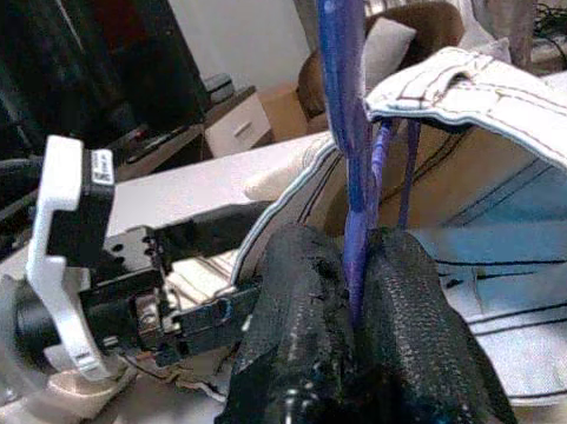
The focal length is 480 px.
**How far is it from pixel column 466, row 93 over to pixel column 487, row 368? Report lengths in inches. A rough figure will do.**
About 4 in, straight-line.

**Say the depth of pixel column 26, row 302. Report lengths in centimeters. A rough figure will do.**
Roughly 23 cm from the viewpoint.

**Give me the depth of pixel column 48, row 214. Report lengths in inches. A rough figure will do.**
Estimated at 8 in.

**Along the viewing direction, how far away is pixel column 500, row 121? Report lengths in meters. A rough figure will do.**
Roughly 0.12 m from the viewpoint.

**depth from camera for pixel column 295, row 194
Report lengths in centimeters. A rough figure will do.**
Pixel column 295, row 194 sits about 16 cm away.

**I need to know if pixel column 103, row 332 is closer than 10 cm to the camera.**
No.

